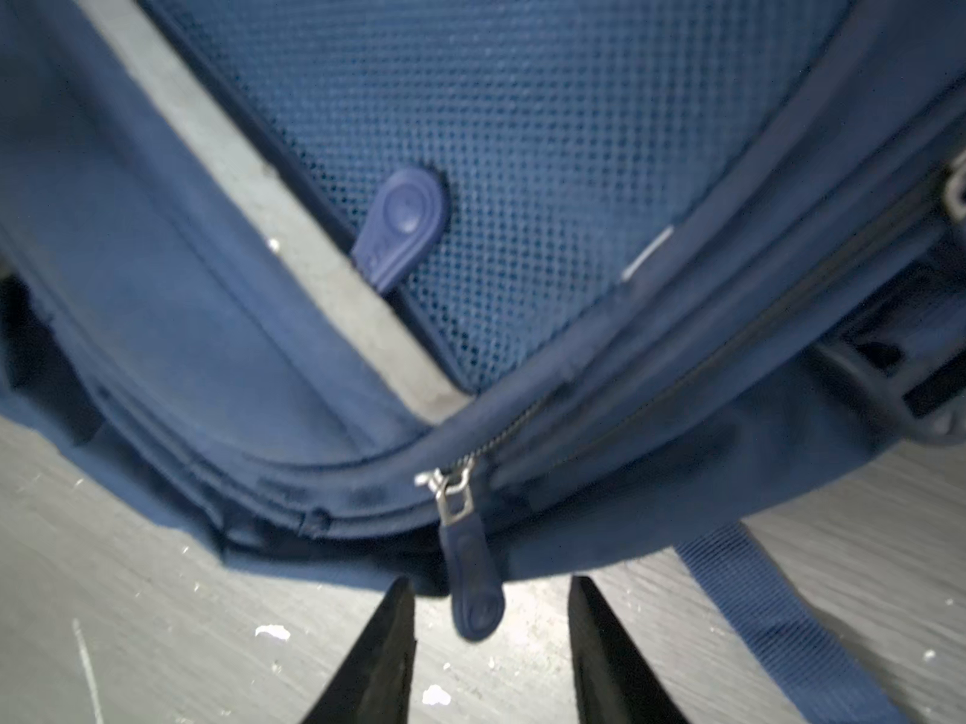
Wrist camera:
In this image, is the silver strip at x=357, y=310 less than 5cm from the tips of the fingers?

no

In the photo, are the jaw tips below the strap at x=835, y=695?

no

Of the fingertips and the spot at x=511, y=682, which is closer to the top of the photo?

the fingertips

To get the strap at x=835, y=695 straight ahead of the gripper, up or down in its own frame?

down

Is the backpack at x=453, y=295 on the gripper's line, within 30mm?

no

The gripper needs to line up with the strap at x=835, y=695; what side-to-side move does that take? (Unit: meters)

right: 0.108m

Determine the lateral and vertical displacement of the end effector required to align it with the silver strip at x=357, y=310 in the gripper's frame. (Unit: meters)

left: 0.027m; up: 0.063m

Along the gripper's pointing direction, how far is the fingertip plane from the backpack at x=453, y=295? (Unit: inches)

0.3in

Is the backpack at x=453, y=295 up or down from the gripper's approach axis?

up

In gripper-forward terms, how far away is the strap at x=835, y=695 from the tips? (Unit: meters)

0.012m

